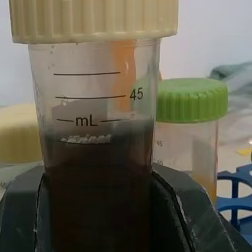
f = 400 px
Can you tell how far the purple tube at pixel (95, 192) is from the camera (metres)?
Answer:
0.081
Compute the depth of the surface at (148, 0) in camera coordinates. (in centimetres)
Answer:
7.3
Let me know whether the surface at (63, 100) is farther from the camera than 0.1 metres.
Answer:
No
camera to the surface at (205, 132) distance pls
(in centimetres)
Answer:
17.0
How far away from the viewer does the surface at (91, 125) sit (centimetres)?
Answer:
7.9
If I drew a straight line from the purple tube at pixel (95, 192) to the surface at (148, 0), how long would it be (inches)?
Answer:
1.5
